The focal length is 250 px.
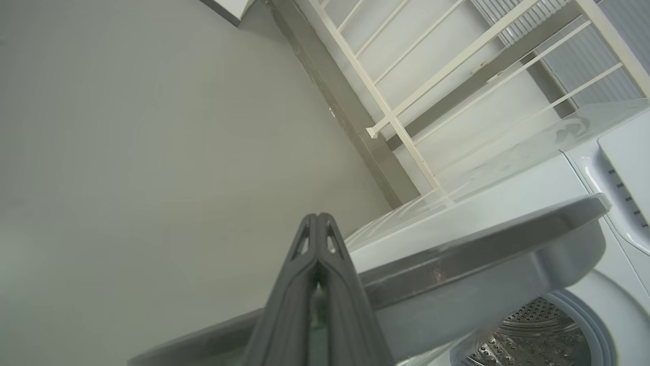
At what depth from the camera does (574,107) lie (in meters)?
0.58

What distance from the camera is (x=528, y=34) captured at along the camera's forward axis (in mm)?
584

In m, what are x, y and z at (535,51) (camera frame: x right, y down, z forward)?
(0.521, -0.314, 0.589)

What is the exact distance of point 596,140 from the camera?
256 mm

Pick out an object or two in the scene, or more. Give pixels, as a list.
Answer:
- cream metal rack [437,80]

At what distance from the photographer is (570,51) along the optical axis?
1.824 feet

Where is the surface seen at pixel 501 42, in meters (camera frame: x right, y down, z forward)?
(0.453, -0.348, 0.618)

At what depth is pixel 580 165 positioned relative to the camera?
0.27 m

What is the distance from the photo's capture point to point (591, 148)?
0.26m

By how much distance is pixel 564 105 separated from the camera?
1.940ft

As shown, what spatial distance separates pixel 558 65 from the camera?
0.58 m
